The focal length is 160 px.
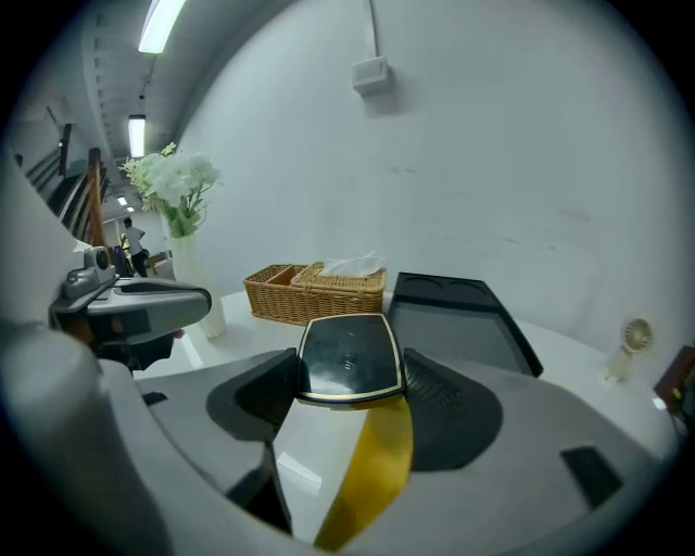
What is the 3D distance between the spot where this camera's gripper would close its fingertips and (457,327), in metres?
0.21

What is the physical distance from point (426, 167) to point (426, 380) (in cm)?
41.1

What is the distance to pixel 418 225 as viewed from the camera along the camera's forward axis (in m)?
0.37

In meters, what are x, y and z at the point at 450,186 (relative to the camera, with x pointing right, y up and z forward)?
(0.224, 0.195, 0.306)

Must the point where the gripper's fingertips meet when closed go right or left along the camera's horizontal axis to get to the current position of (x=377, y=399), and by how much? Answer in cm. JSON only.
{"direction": "right", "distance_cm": 2.1}

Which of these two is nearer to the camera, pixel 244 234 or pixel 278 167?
pixel 278 167

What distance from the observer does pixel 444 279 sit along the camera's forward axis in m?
0.34

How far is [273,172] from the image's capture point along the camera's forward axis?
53.8 centimetres

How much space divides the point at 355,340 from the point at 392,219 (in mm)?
362

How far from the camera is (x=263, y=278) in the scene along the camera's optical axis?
38.2cm

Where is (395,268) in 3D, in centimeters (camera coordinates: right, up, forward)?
(12.5, 1.4, 43.2)

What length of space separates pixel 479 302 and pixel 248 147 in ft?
3.24

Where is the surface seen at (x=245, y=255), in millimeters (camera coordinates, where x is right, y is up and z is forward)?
(-481, 85, 688)

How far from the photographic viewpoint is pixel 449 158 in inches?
11.20

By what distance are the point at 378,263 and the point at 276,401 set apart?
0.962 feet

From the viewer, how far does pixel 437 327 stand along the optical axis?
9.00 inches

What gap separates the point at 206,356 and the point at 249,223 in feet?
2.07

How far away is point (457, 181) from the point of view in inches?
11.61

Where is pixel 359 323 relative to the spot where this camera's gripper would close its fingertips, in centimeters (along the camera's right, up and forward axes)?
(1.4, 1.9, 0.3)

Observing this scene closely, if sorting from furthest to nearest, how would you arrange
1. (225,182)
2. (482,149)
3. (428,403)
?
(225,182) > (482,149) > (428,403)

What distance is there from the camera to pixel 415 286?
32.1 cm

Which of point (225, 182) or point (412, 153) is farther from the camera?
point (225, 182)

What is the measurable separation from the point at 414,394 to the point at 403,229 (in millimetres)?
377

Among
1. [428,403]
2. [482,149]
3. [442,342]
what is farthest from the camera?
[482,149]

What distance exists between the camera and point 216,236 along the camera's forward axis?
70.1cm

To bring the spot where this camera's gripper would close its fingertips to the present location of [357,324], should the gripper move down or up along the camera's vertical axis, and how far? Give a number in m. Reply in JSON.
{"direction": "up", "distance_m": 0.019}

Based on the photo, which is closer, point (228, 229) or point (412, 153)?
point (412, 153)
